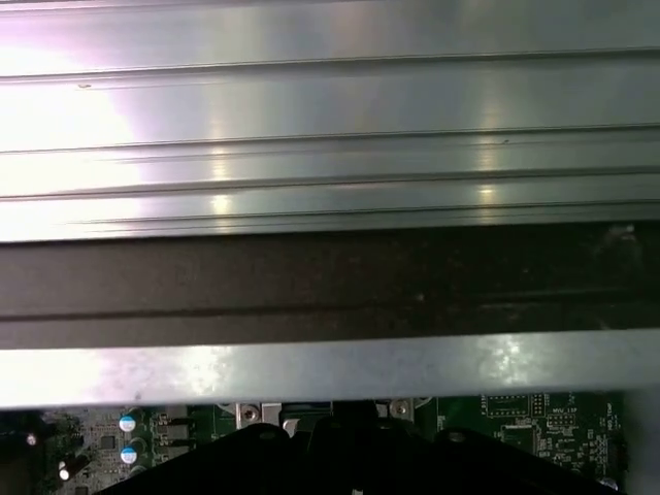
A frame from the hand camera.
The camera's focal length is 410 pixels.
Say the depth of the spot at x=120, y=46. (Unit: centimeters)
21.1 centimeters.

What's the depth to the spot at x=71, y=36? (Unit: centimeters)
21.1 centimeters.

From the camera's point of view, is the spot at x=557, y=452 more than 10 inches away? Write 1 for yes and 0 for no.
0

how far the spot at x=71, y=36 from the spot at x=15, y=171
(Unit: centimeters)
7.7 centimeters.

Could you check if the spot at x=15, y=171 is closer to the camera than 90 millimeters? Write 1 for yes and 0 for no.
0

